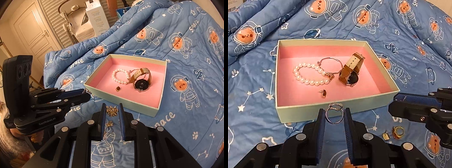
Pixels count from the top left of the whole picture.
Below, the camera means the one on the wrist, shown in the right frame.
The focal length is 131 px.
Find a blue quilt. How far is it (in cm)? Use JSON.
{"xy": [229, 67], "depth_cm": 19.7}
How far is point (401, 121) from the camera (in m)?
0.223
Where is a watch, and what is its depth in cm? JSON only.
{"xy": [351, 70], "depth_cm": 22.4}
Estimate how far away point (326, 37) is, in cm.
35.2
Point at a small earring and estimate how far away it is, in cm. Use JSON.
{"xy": [324, 93], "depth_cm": 22.6}
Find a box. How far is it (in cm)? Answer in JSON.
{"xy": [314, 112], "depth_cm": 17.4}
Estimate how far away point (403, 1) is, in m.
0.379
